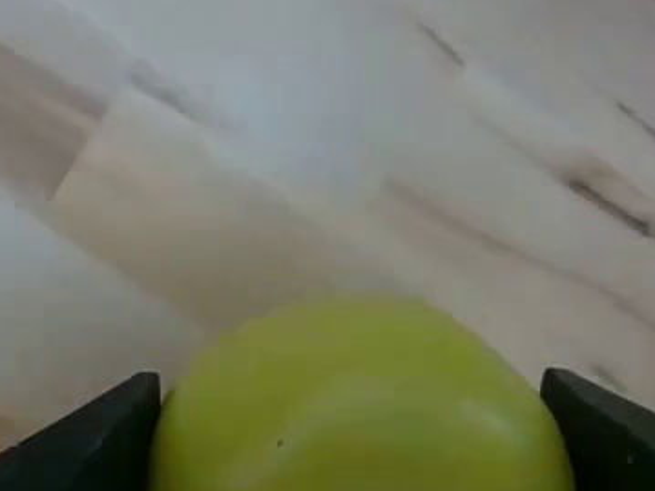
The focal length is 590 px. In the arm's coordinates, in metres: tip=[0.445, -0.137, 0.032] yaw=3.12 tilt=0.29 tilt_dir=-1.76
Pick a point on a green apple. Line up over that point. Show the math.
Green apple: at (360, 460)
Where the gripper would land: (335, 398)
Gap right in the picture ≈ -0.001 m
Gap up in the picture ≈ -0.001 m
Picture right, in the arm's axes = (cos(yaw), sin(yaw)) = (cos(3.12), sin(3.12)) = (-1.000, 0.022)
Picture up, in the arm's axes = (-sin(yaw), cos(yaw)) = (-0.022, -1.000)
Move = gap right · picture right + gap up · picture up = -0.001 · (-1.000, 0.022) + (-0.001) · (-0.022, -1.000) = (0.001, 0.001) m
Target = tip + move = (0.445, -0.137) + (0.001, 0.001) = (0.446, -0.136) m
Length of the move = √(0.001² + 0.001²) = 0.001 m
Lined up before the move (within 0.02 m)? 0.001 < 0.02, so yes
